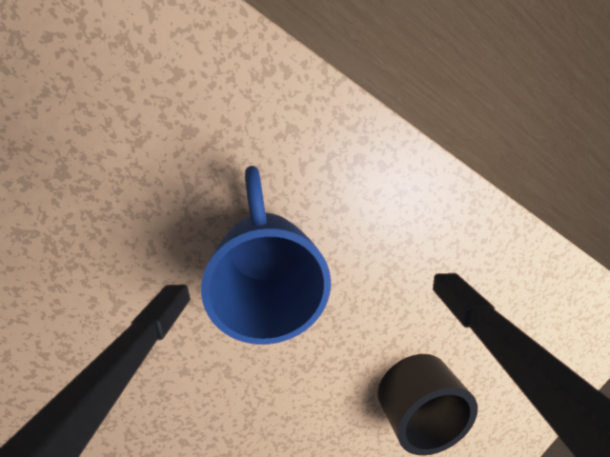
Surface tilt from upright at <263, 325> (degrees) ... 3
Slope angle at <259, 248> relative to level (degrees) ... 0
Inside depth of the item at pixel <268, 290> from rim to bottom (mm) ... 73
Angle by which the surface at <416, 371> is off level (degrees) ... 90
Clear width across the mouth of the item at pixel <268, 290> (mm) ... 74
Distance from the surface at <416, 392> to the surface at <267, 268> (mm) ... 203
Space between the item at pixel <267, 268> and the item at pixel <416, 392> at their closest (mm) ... 172
